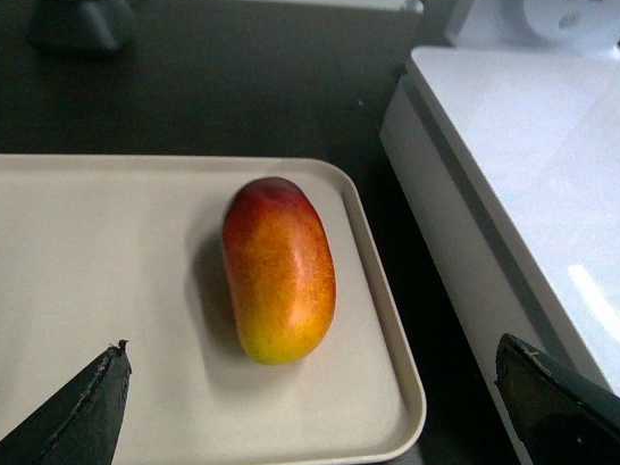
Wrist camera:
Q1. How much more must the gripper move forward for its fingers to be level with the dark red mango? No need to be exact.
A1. 4 inches.

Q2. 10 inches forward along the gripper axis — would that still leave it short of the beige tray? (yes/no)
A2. No.

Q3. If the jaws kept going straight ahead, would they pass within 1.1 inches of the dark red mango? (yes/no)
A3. No.

